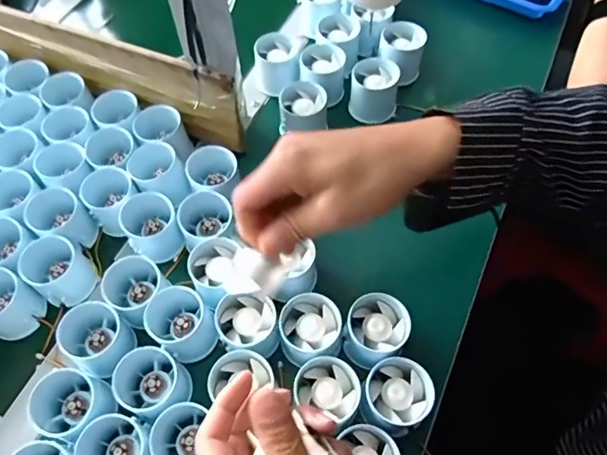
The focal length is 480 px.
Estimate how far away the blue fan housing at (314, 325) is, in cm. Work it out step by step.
Edge pixels: (299, 294), (299, 367)
True size ≈ 6.3 cm
Size in the image = 367 - 294 = 73 px
Distance from the camera = focal length * true size / size in the image = 480 * 6.3 / 73 = 41.4 cm
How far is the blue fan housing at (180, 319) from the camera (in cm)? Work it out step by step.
Edge pixels: (152, 296), (212, 350)
True size ≈ 7.1 cm
Size in the image = sqrt((212 - 152)^2 + (350 - 296)^2) = 81 px
Distance from the camera = focal length * true size / size in the image = 480 * 7.1 / 81 = 42.1 cm
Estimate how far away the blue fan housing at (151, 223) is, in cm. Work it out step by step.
Edge pixels: (136, 194), (170, 261)
True size ≈ 7.4 cm
Size in the image = sqrt((170 - 136)^2 + (261 - 194)^2) = 75 px
Distance from the camera = focal length * true size / size in the image = 480 * 7.4 / 75 = 47.4 cm
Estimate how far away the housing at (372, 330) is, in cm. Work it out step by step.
Edge pixels: (370, 292), (370, 369)
True size ≈ 6.6 cm
Size in the image = 369 - 292 = 77 px
Distance from the camera = focal length * true size / size in the image = 480 * 6.6 / 77 = 41.1 cm
